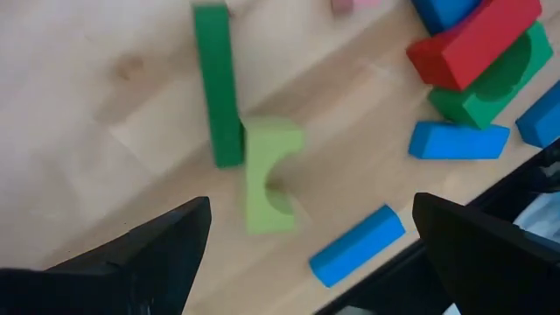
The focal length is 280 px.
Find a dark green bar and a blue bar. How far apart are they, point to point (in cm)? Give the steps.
Dark green bar: at (217, 83), depth: about 12.6 cm
Blue bar: at (358, 245), depth: about 21.0 cm
Gap across the image: about 13.0 cm
Depth gap = 21.0 - 12.6 = 8.4 cm
Distance = sqrt(gap across the image^2 + depth gap^2) = sqrt(13.0^2 + 8.4^2) = 15.5 cm
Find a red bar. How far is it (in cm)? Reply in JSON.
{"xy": [473, 39], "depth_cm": 14.7}
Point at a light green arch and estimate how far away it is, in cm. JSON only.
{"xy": [264, 173], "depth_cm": 14.7}
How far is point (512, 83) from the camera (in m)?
0.169
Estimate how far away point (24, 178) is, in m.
0.143
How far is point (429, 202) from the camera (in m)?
0.094
